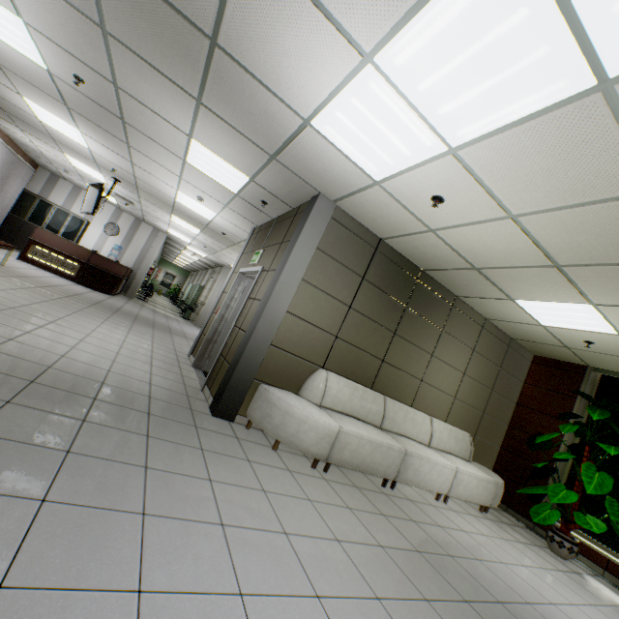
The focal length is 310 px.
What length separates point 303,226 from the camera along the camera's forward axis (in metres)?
4.25

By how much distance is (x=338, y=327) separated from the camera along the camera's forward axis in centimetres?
464

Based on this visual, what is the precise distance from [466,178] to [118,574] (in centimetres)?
363

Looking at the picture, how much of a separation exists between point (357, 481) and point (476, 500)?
102 inches

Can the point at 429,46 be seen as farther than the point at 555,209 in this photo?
No

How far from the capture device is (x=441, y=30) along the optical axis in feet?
5.99

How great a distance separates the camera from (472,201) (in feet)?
10.2

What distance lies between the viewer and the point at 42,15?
10.9 feet

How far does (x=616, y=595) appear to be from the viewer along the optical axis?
425 cm

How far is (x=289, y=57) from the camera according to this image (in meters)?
2.46

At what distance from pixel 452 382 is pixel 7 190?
589 inches

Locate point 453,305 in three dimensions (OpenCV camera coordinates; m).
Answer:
(2.64, -0.08, 5.70)

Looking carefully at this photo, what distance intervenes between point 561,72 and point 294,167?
279cm

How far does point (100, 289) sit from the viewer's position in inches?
420

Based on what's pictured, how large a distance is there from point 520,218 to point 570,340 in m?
3.65

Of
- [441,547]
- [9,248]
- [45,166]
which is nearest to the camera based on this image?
[441,547]

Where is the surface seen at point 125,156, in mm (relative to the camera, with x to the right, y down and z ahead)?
(-3846, -3200, 6461)

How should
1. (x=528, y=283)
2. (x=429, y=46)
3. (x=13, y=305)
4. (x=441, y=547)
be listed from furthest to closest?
(x=13, y=305) → (x=528, y=283) → (x=441, y=547) → (x=429, y=46)

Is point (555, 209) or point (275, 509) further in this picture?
point (555, 209)

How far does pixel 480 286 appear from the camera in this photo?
4.88 metres

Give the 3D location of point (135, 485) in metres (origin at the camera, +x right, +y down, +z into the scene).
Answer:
(-1.13, 1.14, 2.02)

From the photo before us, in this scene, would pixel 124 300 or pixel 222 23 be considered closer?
pixel 222 23

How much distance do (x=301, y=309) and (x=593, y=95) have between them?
334cm
